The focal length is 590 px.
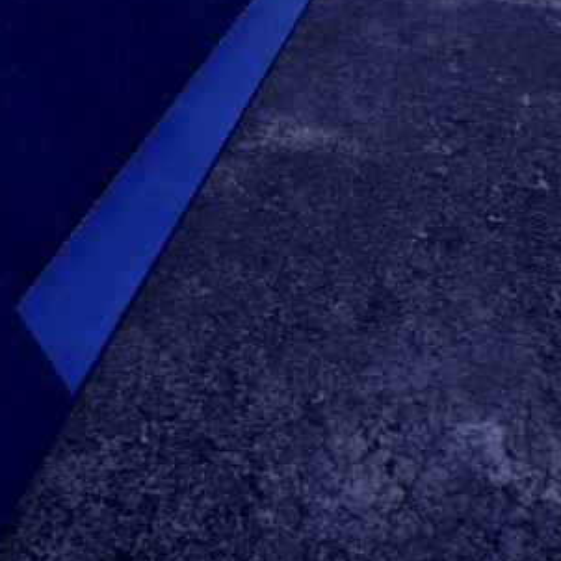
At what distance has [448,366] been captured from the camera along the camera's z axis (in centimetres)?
243

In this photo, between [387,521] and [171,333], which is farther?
[171,333]

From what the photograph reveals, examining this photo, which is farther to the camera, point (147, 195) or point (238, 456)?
point (147, 195)

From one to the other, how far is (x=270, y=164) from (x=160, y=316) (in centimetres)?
130

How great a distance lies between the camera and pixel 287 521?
6.76 ft

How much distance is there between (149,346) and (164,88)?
6.84 feet

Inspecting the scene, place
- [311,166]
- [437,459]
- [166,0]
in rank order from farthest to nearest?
[166,0], [311,166], [437,459]

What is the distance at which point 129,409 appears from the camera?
2.51 metres

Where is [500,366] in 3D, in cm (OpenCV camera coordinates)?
(94, 37, 239)

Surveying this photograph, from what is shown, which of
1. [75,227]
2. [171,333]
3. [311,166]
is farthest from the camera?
[311,166]

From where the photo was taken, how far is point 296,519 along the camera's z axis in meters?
2.06

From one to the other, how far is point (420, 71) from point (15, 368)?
3461mm

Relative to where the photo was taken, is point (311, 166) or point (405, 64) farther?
point (405, 64)

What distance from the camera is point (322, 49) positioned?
4.80 m

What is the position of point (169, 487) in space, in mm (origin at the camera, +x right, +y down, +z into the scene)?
(-386, 759, 2225)

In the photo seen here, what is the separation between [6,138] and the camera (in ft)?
9.24

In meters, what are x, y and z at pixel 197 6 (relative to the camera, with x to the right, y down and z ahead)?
(-0.56, -1.96, 4.49)

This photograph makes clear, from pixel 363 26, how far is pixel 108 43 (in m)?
2.41

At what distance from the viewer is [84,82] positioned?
3.31 metres

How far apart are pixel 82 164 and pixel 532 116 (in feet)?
9.06

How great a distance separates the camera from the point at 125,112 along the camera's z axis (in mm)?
3697

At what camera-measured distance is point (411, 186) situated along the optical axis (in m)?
3.37

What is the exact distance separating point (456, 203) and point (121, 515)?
2.23 meters
